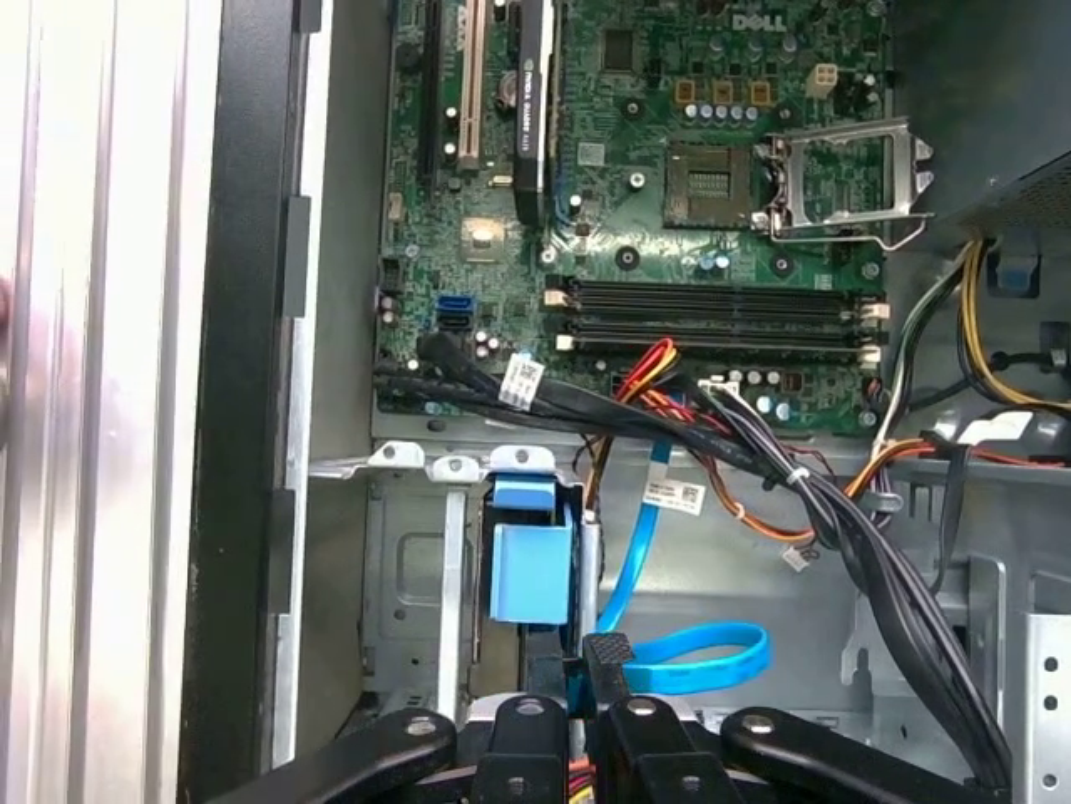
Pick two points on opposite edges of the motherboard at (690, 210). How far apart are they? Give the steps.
True size ≈ 23.2 cm
Endpoints: (385, 198), (880, 218)
Size in pixels = √((880 - 385)² + (218 - 198)²) = 495 px
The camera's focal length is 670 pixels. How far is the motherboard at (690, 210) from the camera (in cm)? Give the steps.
Distance from the camera = focal length · true size / size in pixels = 670 · 23.2 / 495 = 31.4 cm
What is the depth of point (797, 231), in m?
0.319
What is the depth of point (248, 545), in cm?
16.4
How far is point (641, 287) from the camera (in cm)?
31.5
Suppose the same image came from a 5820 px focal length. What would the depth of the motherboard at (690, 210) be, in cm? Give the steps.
Distance from the camera = focal length · true size / size in pixels = 5820 · 23.2 / 495 = 272.8 cm
